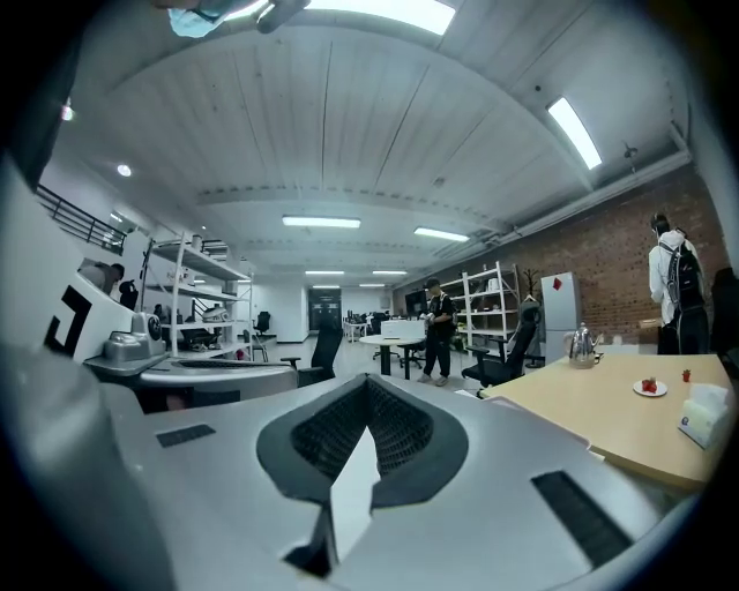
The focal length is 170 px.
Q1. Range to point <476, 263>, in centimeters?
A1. 409.0 cm.

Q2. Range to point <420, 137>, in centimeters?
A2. 143.5 cm.

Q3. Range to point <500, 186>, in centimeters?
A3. 201.6 cm.

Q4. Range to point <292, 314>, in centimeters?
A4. 572.6 cm.

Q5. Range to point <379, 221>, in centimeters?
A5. 317.8 cm.

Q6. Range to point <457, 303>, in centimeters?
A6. 454.9 cm.

